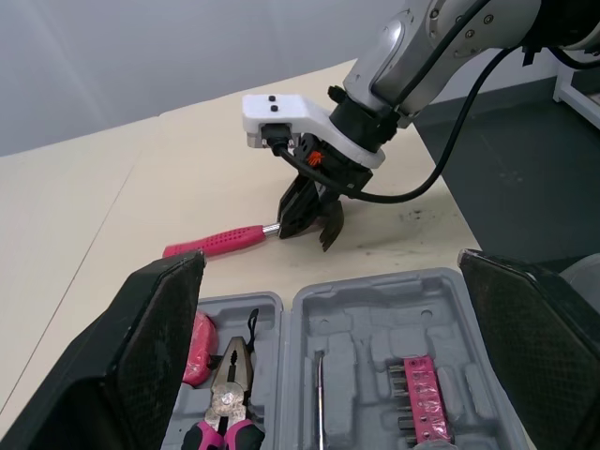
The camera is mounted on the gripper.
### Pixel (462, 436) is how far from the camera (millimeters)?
192mm

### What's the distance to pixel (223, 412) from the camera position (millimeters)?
225mm

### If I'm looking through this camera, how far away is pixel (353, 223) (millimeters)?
336mm

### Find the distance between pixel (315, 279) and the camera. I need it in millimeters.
299mm

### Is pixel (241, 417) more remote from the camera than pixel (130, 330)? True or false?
true

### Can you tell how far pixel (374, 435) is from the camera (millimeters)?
201mm

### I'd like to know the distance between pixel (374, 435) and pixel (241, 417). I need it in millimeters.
79mm

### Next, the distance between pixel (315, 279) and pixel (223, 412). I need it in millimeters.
118mm

